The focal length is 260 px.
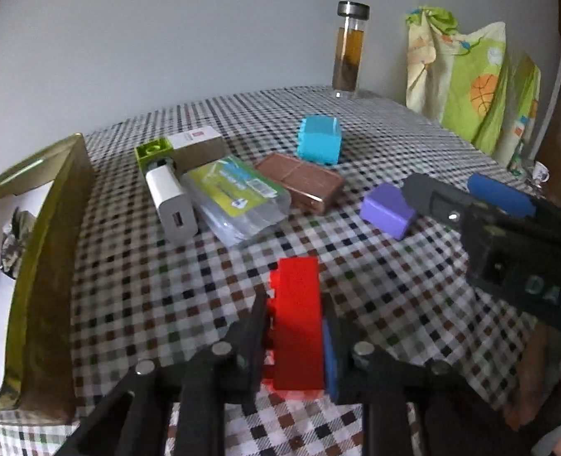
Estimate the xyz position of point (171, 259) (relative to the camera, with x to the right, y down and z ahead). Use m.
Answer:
(-0.072, 0.020, 0.155)

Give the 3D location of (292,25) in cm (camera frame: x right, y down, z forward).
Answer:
(2.0, -41.5, 39.7)

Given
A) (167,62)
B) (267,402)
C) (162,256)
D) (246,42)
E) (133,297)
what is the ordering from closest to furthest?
(267,402) < (133,297) < (162,256) < (167,62) < (246,42)

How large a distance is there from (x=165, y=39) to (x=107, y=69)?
11.6cm

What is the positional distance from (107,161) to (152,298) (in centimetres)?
22.6

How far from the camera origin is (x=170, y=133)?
304 millimetres

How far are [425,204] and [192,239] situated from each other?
0.145 metres

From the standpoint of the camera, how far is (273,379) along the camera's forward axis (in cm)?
8.4

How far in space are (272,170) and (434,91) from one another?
652 millimetres

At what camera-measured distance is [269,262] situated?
0.512 feet

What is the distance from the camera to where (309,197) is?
0.592ft

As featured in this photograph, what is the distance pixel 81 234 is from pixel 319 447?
8.93 inches

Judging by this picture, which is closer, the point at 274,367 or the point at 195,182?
the point at 274,367

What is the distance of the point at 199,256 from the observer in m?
0.158

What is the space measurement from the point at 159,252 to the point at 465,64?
0.851 meters

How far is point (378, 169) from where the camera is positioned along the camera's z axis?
0.248m

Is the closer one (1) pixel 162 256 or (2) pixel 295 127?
(1) pixel 162 256

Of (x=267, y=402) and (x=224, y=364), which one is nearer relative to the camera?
(x=224, y=364)

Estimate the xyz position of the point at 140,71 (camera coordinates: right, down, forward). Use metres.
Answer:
(-0.253, -0.280, 0.337)

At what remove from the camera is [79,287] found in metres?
0.132

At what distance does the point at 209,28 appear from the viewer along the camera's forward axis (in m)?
0.340

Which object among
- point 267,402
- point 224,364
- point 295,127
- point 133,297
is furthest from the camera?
point 295,127

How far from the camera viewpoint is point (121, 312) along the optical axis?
124mm
